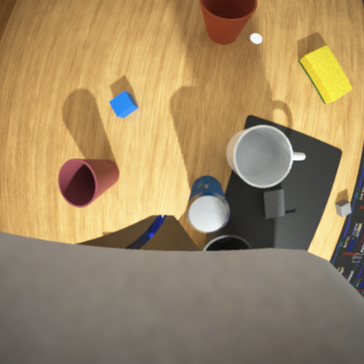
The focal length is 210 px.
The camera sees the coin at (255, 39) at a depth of 31 centimetres.
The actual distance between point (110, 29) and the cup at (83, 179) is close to 31 centimetres.
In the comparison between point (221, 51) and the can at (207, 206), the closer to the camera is the can at (207, 206).
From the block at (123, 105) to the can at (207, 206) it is 22 centimetres.
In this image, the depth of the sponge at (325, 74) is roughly 28 centimetres.
